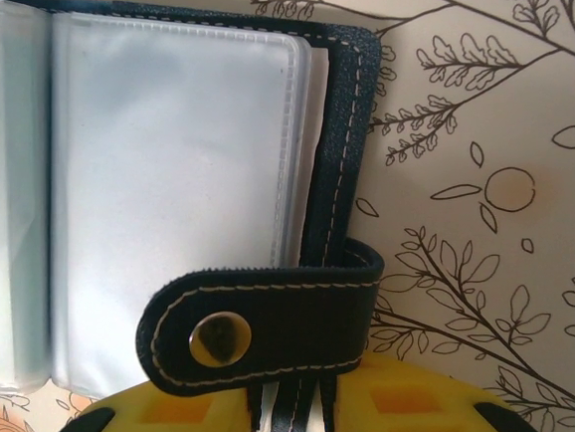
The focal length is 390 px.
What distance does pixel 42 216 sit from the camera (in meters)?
0.09

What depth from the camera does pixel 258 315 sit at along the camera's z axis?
62 mm

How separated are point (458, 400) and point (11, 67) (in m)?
0.11

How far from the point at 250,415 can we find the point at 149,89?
0.226 feet

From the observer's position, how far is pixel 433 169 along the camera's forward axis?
0.08 metres

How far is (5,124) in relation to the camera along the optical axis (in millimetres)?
84

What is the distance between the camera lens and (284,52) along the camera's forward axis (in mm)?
70

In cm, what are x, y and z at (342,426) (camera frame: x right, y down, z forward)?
(1.0, 3.8, 6.9)

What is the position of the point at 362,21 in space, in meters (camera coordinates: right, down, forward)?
(0.015, -0.039, 0.076)

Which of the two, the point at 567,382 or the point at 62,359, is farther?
the point at 62,359

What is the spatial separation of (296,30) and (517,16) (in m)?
0.04

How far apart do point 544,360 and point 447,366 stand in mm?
19

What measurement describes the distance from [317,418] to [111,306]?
2.27 inches

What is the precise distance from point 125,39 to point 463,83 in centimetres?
6.7

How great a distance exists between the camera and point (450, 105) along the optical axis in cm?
7.5

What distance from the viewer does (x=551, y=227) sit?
0.245 feet

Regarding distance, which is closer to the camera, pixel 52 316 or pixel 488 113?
pixel 488 113

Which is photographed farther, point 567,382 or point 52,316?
point 52,316

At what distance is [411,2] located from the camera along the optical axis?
7.3cm

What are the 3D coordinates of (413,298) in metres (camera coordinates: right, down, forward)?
(0.027, 0.018, 0.085)

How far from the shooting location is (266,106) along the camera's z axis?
7.4 cm
